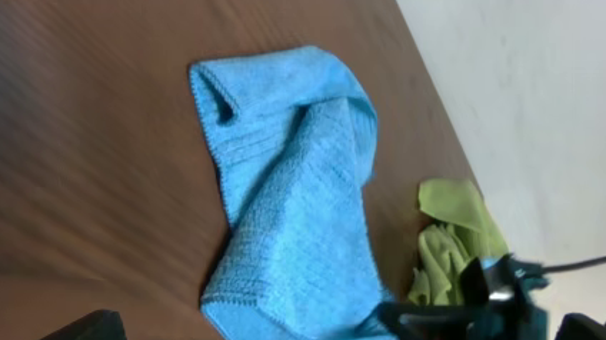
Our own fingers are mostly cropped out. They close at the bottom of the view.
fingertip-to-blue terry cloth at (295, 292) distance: 8 inches
